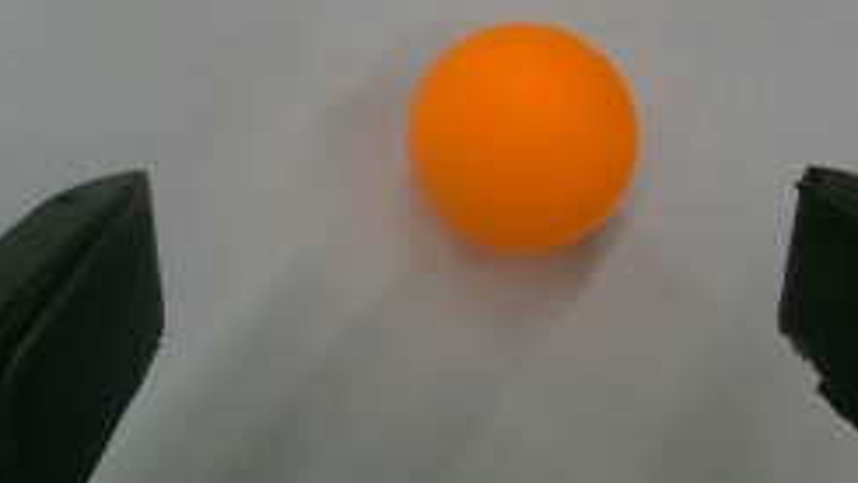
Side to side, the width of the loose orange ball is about 38 mm.
